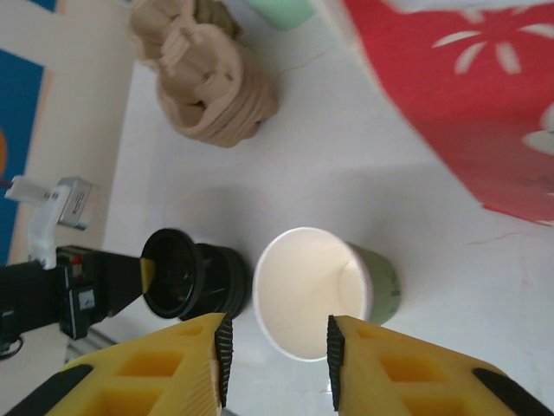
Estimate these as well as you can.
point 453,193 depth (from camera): 27.7 cm
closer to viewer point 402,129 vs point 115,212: Point 402,129
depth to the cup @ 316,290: 29.9 cm
